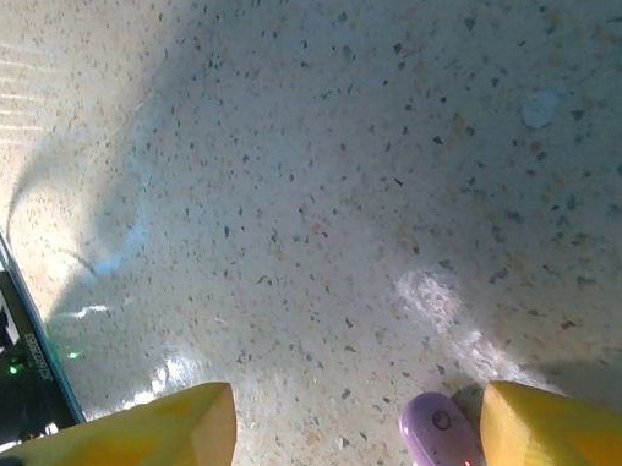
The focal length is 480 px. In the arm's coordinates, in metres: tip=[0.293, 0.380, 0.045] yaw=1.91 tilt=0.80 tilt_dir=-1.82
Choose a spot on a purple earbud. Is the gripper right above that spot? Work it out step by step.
Purple earbud: at (441, 444)
Where the gripper would land: (445, 362)
Gap right in the picture ≈ 0.005 m
Gap up in the picture ≈ -0.015 m
Picture right, in the arm's axes = (cos(yaw), sin(yaw)) = (cos(1.91), sin(1.91)) = (-0.333, 0.943)
Picture up, in the arm's axes = (-sin(yaw), cos(yaw)) = (-0.943, -0.333)
Move = gap right · picture right + gap up · picture up = 0.005 · (-0.333, 0.943) + (-0.015) · (-0.943, -0.333) = (0.012, 0.010) m
Target = tip + move = (0.293, 0.380) + (0.012, 0.010) = (0.305, 0.390) m
Length of the move = √(0.012² + 0.010²) = 0.016 m
Lined up (within 0.02 m)? 0.016 < 0.02, so yes
